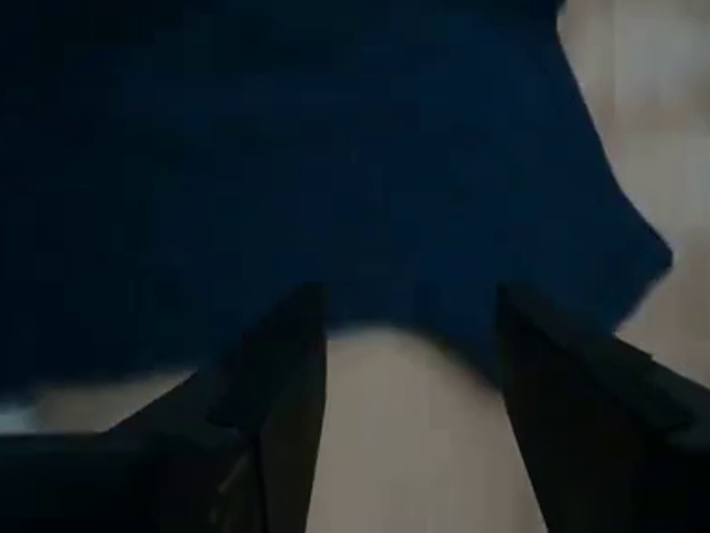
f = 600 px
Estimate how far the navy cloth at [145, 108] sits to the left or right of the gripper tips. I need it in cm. left by 8.1
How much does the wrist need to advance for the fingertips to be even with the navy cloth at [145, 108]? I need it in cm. 9.5
